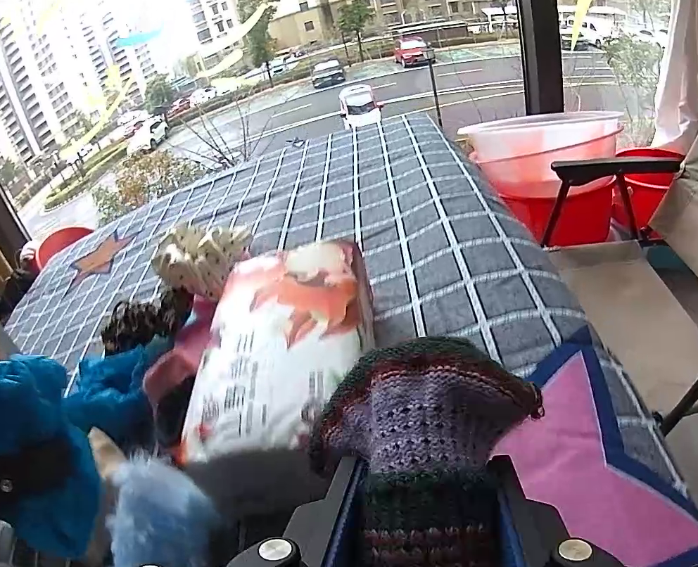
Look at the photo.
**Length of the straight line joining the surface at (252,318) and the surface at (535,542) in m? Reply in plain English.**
Somewhere around 0.194 m.

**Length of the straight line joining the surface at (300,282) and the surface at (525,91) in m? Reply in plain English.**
Somewhere around 1.101 m.

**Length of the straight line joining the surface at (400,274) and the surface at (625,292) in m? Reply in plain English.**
Somewhere around 0.527 m.

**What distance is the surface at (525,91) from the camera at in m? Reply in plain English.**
Roughly 1.064 m from the viewpoint.

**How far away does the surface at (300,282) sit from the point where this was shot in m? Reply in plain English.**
0.251 m.

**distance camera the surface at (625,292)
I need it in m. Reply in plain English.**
Approximately 0.638 m.

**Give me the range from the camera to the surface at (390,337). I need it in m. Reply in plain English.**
Its depth is about 0.284 m.

